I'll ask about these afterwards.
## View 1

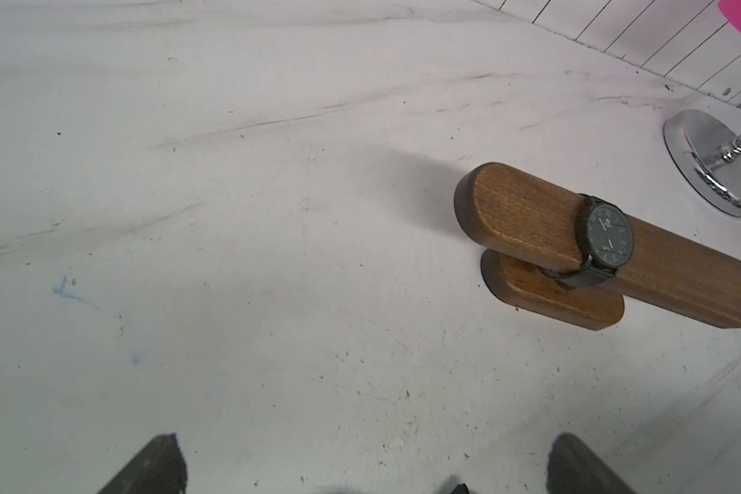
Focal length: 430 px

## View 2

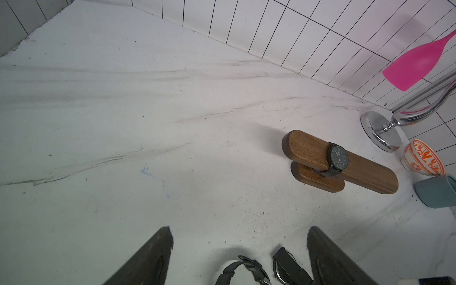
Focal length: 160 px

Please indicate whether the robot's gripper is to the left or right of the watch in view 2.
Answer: left
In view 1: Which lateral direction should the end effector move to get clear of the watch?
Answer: left
